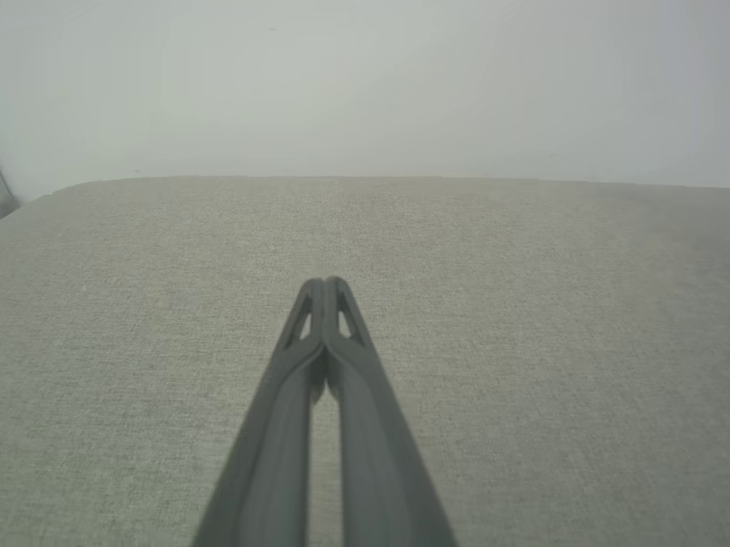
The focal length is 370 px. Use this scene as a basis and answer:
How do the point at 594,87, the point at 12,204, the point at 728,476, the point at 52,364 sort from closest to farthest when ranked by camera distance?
the point at 728,476
the point at 52,364
the point at 594,87
the point at 12,204

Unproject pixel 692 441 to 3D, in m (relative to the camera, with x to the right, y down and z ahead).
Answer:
(0.180, 0.093, 0.207)

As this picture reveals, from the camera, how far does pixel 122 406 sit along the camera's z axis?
0.20m

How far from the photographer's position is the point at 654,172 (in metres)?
0.70

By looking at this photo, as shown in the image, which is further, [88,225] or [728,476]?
[88,225]

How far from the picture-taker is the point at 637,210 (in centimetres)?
41.8

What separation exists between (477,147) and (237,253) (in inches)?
19.96

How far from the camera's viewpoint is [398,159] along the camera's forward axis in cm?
66.8

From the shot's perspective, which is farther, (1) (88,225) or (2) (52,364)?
(1) (88,225)

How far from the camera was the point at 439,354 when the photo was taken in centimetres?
24.0

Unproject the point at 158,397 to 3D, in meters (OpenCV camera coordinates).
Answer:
(-0.117, 0.071, 0.205)

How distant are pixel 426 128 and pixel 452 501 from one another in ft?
1.92

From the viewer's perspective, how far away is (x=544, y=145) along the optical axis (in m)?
0.66

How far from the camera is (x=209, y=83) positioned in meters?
0.58

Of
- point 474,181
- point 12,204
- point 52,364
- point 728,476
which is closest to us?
point 728,476

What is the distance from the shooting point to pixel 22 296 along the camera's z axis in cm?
26.7

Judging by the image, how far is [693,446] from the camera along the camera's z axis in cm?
20.5

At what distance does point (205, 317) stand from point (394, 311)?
132mm

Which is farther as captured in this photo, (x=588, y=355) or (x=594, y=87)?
(x=594, y=87)

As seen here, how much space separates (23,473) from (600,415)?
1.007ft

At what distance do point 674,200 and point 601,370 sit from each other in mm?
349

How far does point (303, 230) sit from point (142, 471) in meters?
0.23

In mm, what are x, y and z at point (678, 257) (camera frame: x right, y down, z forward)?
(280, -14, 337)
